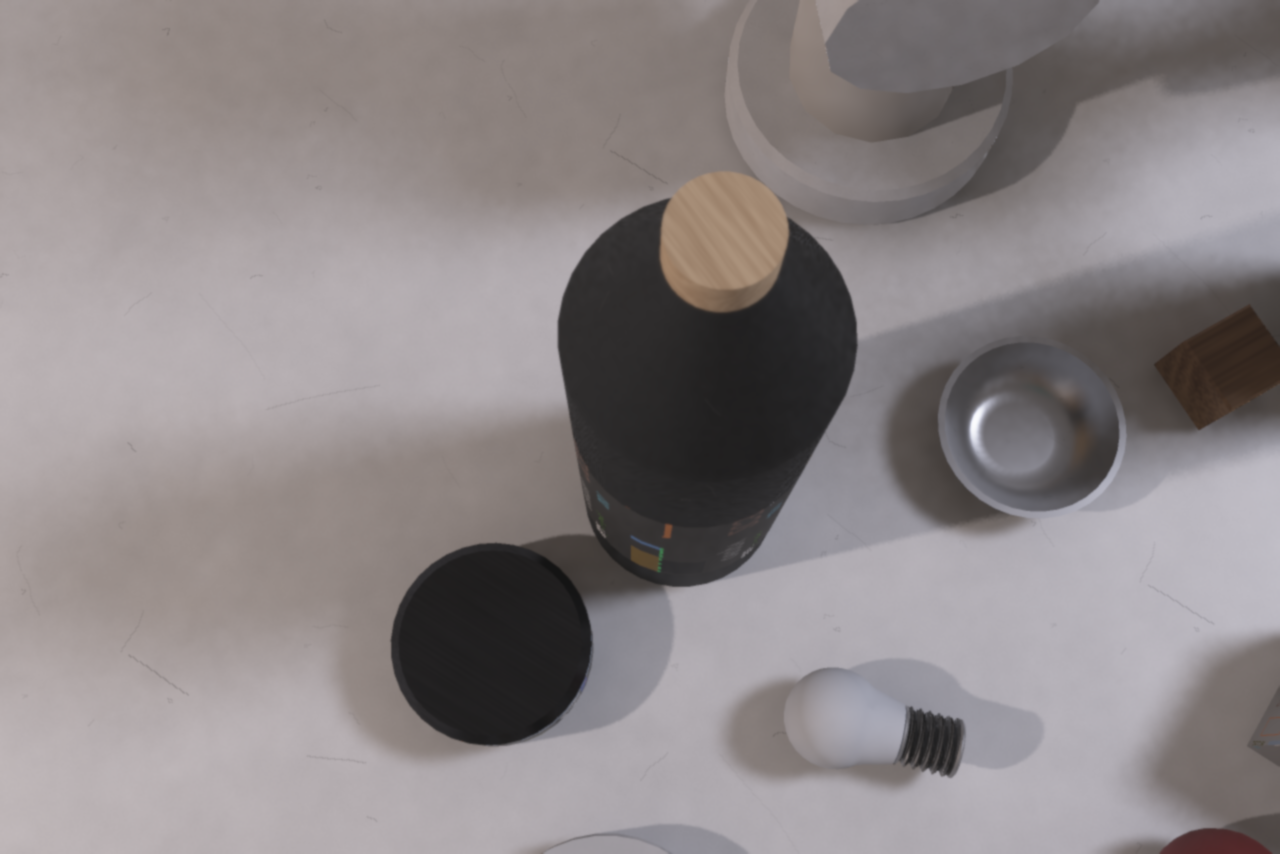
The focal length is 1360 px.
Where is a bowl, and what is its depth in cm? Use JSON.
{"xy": [1032, 427], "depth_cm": 62.7}
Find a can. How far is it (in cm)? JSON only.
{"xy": [492, 645], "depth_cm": 57.1}
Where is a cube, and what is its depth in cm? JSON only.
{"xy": [1222, 367], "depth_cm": 60.1}
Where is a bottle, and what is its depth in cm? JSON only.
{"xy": [700, 374], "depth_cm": 35.6}
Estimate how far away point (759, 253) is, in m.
0.32
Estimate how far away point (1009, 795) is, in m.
0.59
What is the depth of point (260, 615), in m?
0.61
